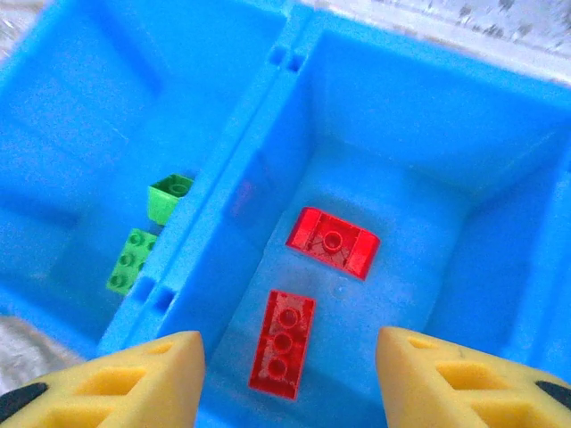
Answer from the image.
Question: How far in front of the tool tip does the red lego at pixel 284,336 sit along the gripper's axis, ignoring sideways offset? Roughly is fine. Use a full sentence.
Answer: The axial distance from the jaws to the red lego at pixel 284,336 is 4 inches.

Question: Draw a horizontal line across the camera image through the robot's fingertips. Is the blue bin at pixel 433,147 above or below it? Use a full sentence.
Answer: In the camera image, the blue bin at pixel 433,147 is above the robot's fingertips.

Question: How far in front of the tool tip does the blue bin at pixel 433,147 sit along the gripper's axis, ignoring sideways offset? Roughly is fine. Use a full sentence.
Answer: The axial distance from the jaws to the blue bin at pixel 433,147 is 6 inches.

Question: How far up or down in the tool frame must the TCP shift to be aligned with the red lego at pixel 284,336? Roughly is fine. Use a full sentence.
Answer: The TCP, moving up or down in gripper coordinates to center on the red lego at pixel 284,336, needs to go 4 inches down.

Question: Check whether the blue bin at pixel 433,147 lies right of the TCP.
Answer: yes

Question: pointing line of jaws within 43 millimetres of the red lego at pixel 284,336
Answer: no

